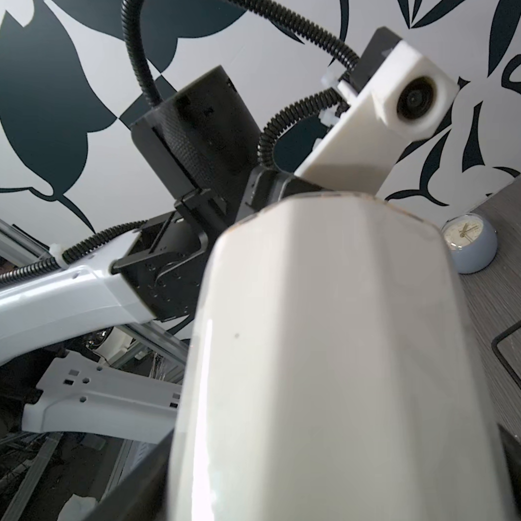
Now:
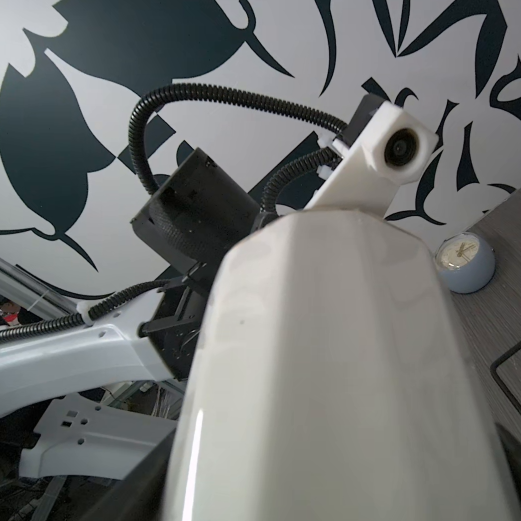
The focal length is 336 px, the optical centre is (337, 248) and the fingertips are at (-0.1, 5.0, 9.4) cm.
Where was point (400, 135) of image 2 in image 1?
[417, 84]
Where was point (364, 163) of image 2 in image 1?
[373, 114]
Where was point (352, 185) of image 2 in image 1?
[358, 140]
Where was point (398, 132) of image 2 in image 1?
[415, 81]
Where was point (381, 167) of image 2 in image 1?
[392, 120]
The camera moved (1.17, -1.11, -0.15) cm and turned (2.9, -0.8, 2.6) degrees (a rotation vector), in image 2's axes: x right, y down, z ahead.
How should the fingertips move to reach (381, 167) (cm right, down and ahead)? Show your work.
Match in image 1: (392, 120)
Lens distortion: small, but non-square pixels can throw off triangulation
Depth ≈ 17.9 cm
Right of the camera ≈ 2.4 cm
Down from the camera ≈ -4.1 cm
Offset = (right, down, depth) − fingertips = (2.4, -4.1, 17.9) − (-0.1, 5.0, 9.4) = (2.5, -9.1, 8.5) cm
If I closed now, would that point be between the fingertips? no
